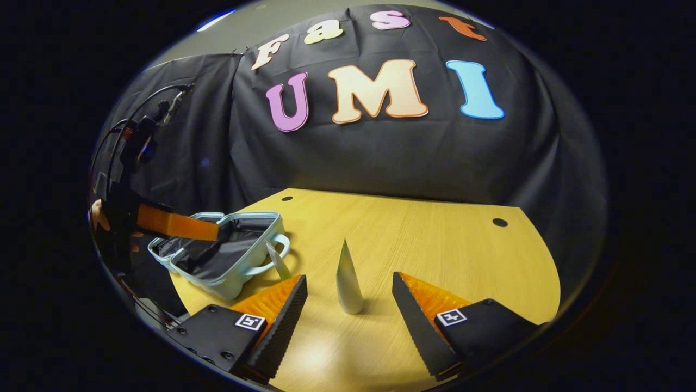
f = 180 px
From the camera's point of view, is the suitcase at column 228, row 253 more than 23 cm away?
yes
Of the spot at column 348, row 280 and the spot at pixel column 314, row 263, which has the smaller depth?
the spot at column 348, row 280
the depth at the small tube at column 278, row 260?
approx. 24.4 cm
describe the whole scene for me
A wooden table stands in front of a black cloth backdrop with colourful letters reading "Fast UMI". On the table are an open light blue case with a dark lining and an upright silvery tube that tapers to a point. Black and orange gripper jaws reach in from the bottom, and another device with an orange finger is at the left.
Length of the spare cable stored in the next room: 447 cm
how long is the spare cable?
447 cm
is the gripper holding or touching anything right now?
No, the jaws are open and not touching anything.
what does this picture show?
A fisheye view of an open gripper over a wooden table, with a pointed silvery tube standing between its jaws and an open light blue case to the left.
